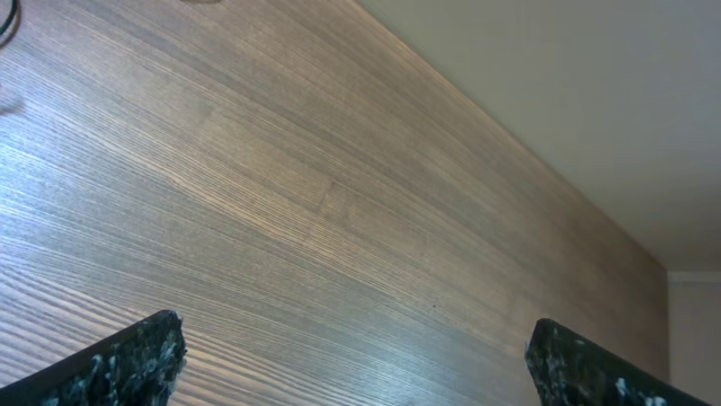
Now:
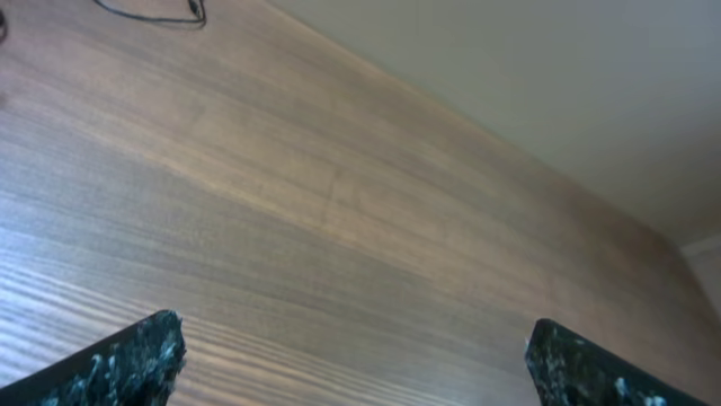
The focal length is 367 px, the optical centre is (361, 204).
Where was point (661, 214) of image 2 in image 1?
[660, 241]
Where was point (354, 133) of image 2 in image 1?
[360, 137]
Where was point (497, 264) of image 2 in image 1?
[464, 284]
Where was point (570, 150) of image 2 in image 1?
[589, 168]
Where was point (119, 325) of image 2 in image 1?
[118, 329]
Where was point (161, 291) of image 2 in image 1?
[153, 301]
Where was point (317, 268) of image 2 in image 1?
[290, 284]
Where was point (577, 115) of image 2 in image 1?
[606, 141]
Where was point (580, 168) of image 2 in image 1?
[594, 185]
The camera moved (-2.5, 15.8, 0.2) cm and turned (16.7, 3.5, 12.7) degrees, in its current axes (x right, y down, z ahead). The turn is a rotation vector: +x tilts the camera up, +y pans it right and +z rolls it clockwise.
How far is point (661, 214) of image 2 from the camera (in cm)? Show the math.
In image 1: (660, 241)
Lens distortion: small
Corrected for the turn = (660, 241) rotated by (-16.7, -3.5, -12.7) degrees = (650, 283)
Parallax in y = 283 − 214 = 69 px
Pixels from centre = 283 − 204 = 79 px
Depth = (focal length × move down − pixels from centre × move ahead) / parallax = (367 × 15.8 − 79 × 0.2) / 69 = (5798.6 − 15.8) / 69 = 5782.8 / 69 = 83.8 cm
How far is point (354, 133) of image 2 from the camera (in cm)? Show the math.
In image 1: (360, 137)
Lens distortion: small
Corrected for the turn = (360, 137) rotated by (-16.7, -3.5, -12.7) degrees = (335, 248)
Parallax in y = 248 − 133 = 115 px
Pixels from centre = 248 − 204 = 44 px
Depth = (focal length × move down − pixels from centre × move ahead) / parallax = (367 × 15.8 − 44 × 0.2) / 115 = (5798.6 − 8.8) / 115 = 5789.8 / 115 = 50.3 cm
